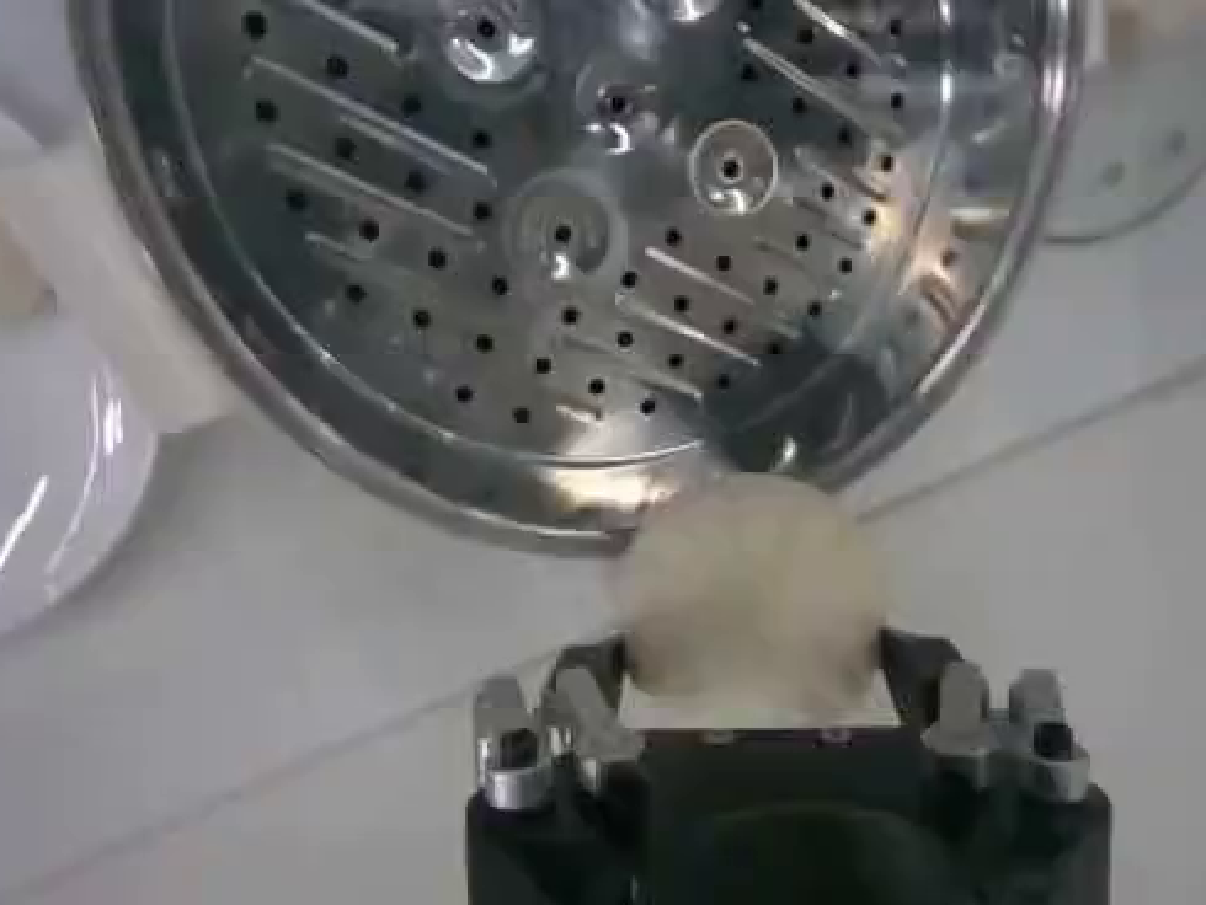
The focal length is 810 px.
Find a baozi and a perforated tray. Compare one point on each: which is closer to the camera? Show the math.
Baozi: pixel (746, 591), depth ≈ 19.8 cm
Perforated tray: pixel (589, 212), depth ≈ 30.8 cm
Depths: 19.8 < 30.8
Closer to the camera: baozi
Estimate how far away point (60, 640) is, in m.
0.432
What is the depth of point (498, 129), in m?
0.284
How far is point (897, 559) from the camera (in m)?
0.557
